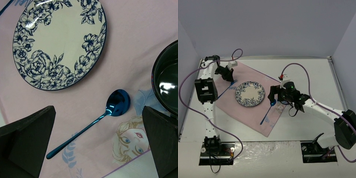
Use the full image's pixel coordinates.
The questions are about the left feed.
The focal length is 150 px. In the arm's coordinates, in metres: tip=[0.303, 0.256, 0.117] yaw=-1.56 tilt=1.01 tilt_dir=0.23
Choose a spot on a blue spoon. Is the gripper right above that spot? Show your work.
Blue spoon: at (117, 104)
Spot straight below the gripper: (117, 107)
Offset right in the image: about 0.001 m
Offset up in the image: about 0.006 m
Image right, in the arm's axes = (cos(yaw), sin(yaw)) = (cos(-1.56), sin(-1.56)) = (0.011, -1.000)
Image up, in the arm's axes = (-sin(yaw), cos(yaw)) = (1.000, 0.011)
Move = offset right * image right + offset up * image up = 0.001 * (0.011, -1.000) + 0.006 * (1.000, 0.011) = (0.006, -0.001) m
New position = tip + move = (0.303, 0.256) + (0.006, -0.001) = (0.309, 0.255) m
Distance to move = sqrt(0.006^2 + (-0.001)^2) = 0.006 m
Lined up (within 0.02 m)? 0.006 < 0.02, so yes
